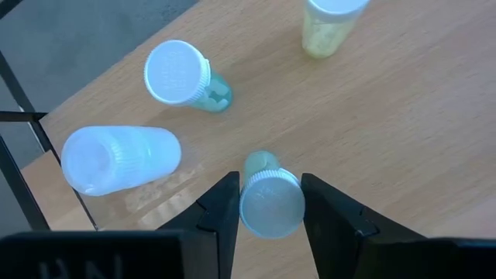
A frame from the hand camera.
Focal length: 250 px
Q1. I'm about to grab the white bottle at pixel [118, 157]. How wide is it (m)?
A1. approximately 0.030 m

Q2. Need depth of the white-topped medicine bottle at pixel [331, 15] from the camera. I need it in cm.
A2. approximately 9.4 cm

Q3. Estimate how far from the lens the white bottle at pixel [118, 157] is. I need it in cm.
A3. approximately 11.1 cm

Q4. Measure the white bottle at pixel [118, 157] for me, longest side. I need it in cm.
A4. approximately 6.5 cm

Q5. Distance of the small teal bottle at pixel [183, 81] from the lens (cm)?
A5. approximately 10.2 cm

